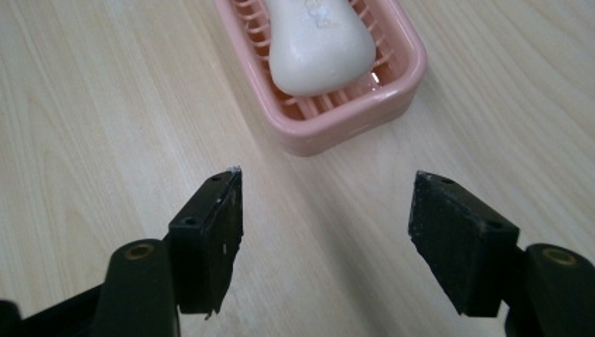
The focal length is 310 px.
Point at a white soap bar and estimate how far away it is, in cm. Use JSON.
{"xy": [323, 45], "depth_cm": 13.2}
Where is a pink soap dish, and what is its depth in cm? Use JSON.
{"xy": [315, 122], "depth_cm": 14.1}
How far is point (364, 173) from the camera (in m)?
0.168
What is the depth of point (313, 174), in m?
0.170
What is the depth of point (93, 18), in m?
0.206
